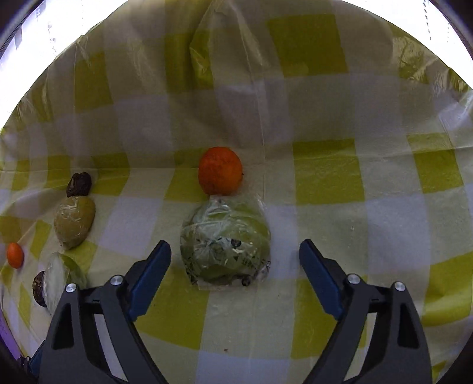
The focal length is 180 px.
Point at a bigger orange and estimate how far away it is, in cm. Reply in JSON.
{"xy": [220, 171], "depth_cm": 12.7}
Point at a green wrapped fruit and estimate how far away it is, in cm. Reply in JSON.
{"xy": [224, 245], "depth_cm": 9.3}
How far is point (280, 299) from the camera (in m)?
0.100
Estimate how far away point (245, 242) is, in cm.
9.5
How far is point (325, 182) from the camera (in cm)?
13.2
